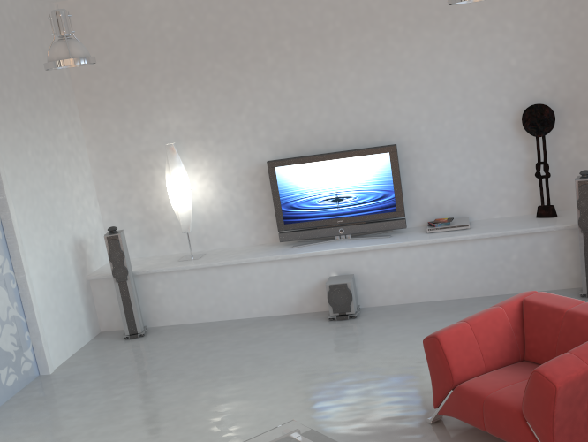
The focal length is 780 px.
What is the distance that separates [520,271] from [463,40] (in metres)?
2.36

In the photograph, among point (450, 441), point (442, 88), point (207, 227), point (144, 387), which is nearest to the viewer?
point (450, 441)

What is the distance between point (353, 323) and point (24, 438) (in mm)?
3134

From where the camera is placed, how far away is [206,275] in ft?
27.0

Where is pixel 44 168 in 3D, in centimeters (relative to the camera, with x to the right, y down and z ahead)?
(-247, -52, 790)

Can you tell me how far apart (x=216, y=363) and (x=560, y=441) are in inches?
141

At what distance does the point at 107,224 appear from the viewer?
8.98m

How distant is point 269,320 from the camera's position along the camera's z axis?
806 centimetres

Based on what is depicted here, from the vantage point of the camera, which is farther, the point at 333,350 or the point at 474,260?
the point at 474,260

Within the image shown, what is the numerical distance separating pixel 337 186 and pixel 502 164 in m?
1.71

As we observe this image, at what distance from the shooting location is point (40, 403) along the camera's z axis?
675cm

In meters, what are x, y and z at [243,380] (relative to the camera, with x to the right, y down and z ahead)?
(-0.43, 1.34, 6.53)

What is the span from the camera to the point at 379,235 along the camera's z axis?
26.6ft

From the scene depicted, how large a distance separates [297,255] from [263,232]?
828 mm

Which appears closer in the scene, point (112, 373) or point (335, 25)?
point (112, 373)

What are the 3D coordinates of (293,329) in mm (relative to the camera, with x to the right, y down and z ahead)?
(-4, 1063, 7650)

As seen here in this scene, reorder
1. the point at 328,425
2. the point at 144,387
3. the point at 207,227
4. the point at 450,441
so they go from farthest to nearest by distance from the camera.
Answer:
the point at 207,227
the point at 144,387
the point at 328,425
the point at 450,441

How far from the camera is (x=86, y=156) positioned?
8821 millimetres

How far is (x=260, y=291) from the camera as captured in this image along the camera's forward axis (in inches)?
321

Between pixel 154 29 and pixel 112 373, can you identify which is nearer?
pixel 112 373

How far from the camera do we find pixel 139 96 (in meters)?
8.59

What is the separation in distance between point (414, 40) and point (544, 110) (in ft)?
4.79

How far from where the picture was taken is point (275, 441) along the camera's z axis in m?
4.68
